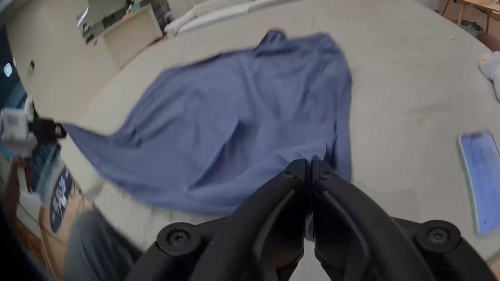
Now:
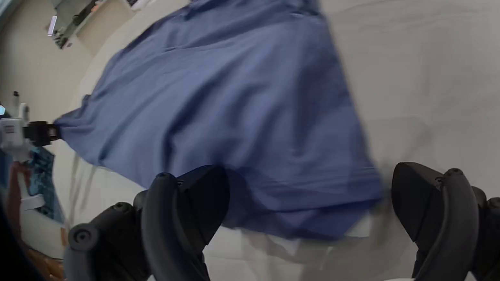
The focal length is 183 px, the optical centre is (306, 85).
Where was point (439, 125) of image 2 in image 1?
[399, 112]
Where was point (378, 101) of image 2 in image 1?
[373, 103]
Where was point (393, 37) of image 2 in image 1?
[383, 79]
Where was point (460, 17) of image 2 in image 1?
[422, 68]
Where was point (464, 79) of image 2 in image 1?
[415, 96]
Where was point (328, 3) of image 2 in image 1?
[353, 60]
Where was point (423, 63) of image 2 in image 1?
[395, 90]
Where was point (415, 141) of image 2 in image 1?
[388, 116]
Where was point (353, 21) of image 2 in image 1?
[365, 71]
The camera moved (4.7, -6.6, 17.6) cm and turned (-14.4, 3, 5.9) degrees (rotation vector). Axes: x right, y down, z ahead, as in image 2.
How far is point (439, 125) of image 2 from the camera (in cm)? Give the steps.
Same point in image 1: (399, 112)
Lens distortion: too large to triangulate
Depth ≈ 9.7 cm
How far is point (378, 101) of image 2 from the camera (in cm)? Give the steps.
Same point in image 1: (373, 103)
Lens distortion: small
Corrected for the turn = (373, 103) rotated by (14.4, -3, -5.9) degrees = (362, 50)
Parallax in y = 50 - 101 = -51 px
Pixels from centre = 50 - 85 = -35 px
Depth = (focal length * move down - pixels from centre * move ahead) / parallax = (183 * (-6.6) - (-35) * 17.6) / (-51) = (-1207.8 - (-616)) / (-51) = -591.8 / (-51) = 11.6 cm
